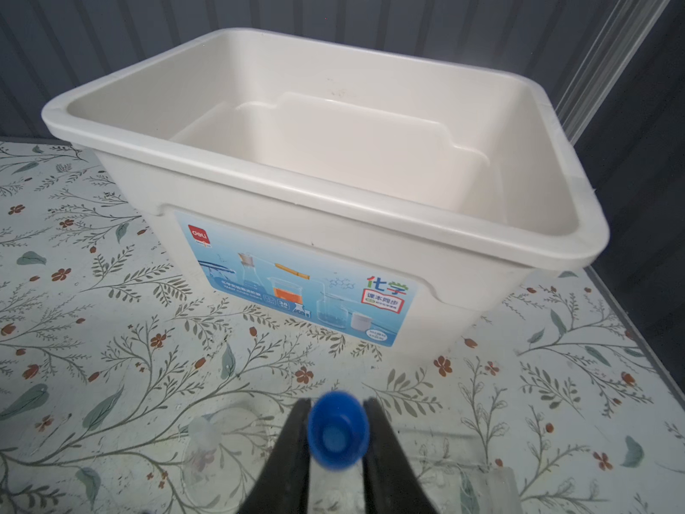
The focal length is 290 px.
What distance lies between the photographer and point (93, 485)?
0.649ft

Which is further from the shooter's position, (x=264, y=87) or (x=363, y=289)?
(x=264, y=87)

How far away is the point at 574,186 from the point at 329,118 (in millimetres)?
258

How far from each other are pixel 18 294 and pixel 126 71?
0.24 m

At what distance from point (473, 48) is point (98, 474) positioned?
1.922 ft

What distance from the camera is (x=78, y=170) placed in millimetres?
409

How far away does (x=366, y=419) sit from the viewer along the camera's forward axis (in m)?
0.08

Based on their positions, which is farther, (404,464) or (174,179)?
(174,179)

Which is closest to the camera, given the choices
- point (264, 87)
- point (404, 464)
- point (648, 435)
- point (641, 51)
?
point (404, 464)

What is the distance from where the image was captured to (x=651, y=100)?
0.36 m

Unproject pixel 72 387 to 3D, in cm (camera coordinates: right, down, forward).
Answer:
(-22.2, 10.0, 23.4)

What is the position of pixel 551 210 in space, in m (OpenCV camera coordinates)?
(0.120, -0.025, 0.167)

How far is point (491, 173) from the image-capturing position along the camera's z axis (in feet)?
0.94

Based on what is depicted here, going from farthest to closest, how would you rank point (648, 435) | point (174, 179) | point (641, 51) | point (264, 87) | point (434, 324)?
point (641, 51) > point (264, 87) > point (648, 435) > point (434, 324) > point (174, 179)

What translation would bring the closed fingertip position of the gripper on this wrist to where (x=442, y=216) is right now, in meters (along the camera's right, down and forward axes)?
(0.049, -0.066, 0.038)

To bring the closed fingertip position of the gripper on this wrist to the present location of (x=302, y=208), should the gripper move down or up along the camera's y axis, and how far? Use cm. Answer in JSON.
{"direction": "up", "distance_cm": 7.4}

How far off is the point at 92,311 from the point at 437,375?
33.3 cm

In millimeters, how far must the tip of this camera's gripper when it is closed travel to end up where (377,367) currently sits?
179

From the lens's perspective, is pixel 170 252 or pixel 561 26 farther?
pixel 561 26

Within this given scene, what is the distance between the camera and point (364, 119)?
0.33m

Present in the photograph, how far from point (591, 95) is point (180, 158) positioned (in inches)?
22.08

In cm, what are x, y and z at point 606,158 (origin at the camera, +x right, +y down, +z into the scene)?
(37.7, -13.2, 41.5)

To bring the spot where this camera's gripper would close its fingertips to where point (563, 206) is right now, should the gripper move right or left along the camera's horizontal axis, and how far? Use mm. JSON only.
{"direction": "right", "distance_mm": 122}

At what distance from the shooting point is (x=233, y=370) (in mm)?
254

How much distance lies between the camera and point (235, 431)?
0.23 m

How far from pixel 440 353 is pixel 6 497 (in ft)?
1.05

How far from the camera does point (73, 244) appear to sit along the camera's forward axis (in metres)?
0.33
